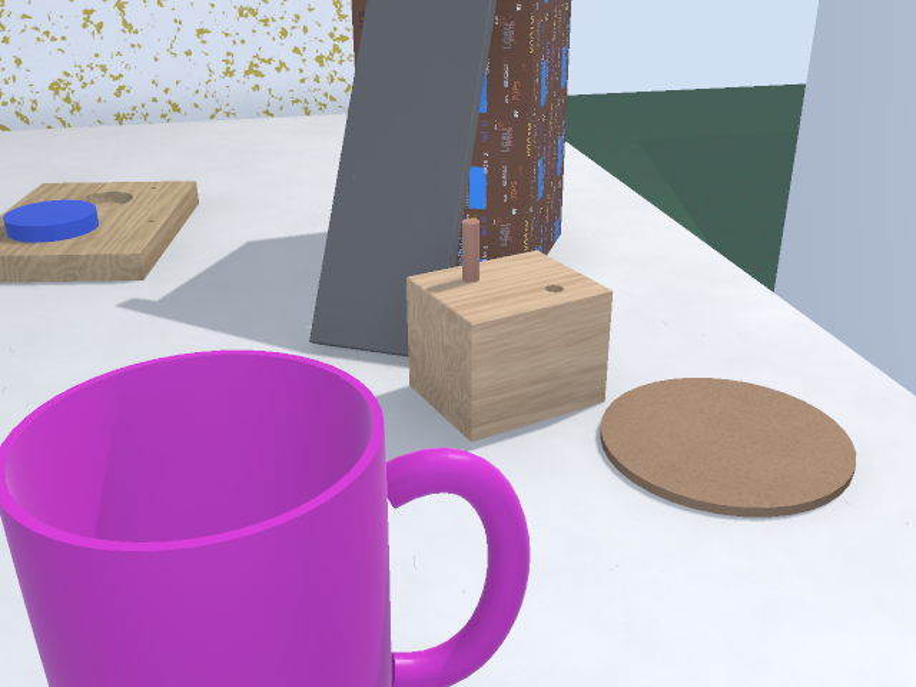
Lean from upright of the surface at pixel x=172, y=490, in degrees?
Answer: 1
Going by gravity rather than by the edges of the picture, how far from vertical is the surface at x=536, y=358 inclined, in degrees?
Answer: 0
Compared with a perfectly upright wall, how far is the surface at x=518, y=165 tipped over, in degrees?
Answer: 0
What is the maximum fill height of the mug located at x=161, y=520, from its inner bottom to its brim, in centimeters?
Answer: 9.4
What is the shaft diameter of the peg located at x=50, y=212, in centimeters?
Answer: 5.1
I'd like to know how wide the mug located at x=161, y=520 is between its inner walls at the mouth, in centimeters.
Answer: 7.0
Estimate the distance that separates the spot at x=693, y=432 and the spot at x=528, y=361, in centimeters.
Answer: 7.0
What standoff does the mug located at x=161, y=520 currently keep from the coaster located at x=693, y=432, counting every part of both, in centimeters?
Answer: 11.7
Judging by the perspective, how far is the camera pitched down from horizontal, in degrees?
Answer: 26
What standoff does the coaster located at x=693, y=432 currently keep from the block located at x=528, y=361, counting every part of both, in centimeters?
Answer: 0.6
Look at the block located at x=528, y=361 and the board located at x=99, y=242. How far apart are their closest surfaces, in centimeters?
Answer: 19.9
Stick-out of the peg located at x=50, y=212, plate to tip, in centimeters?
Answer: 1.0
